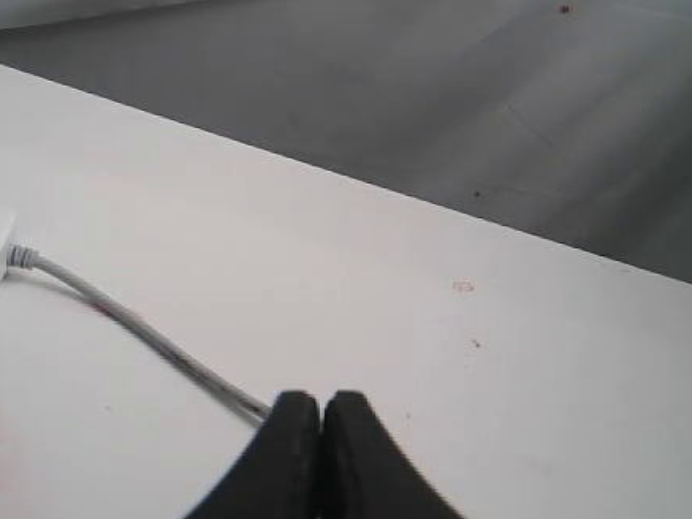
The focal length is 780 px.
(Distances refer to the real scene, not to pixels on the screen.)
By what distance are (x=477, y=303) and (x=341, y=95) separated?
17.91 inches

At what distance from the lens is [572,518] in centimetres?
40.5

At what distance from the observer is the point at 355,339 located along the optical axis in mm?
484

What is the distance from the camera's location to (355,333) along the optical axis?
1.610 feet

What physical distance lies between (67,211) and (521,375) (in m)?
0.318

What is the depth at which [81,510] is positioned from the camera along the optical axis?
1.072 ft

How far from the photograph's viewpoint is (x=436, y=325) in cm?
52.3

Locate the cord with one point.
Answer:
[146, 337]

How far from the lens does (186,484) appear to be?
0.354m

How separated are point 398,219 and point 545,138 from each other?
37.8 centimetres

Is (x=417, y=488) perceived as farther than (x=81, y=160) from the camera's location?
No

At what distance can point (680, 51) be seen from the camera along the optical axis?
34.71 inches

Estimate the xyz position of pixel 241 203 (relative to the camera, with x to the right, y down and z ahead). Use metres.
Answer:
(-0.080, -0.043, 0.595)

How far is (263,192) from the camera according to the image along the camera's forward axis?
24.42 inches

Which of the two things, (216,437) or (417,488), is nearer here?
(417,488)

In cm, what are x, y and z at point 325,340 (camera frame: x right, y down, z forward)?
(-1.3, 5.0, 47.4)

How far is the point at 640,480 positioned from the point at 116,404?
28.9 centimetres

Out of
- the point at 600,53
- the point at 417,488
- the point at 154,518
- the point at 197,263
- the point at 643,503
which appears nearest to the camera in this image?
the point at 417,488
